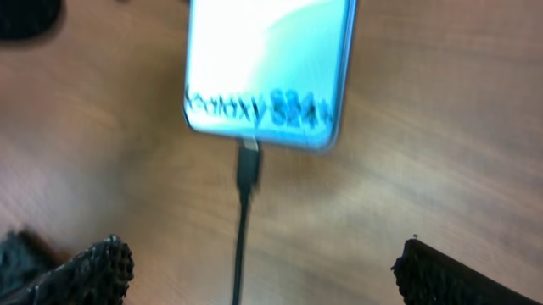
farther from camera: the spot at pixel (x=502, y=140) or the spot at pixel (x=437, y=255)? Probably the spot at pixel (x=502, y=140).
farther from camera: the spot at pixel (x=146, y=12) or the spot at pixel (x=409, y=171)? Probably the spot at pixel (x=146, y=12).
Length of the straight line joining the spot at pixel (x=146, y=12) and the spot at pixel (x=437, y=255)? They're about 19.9in apart.
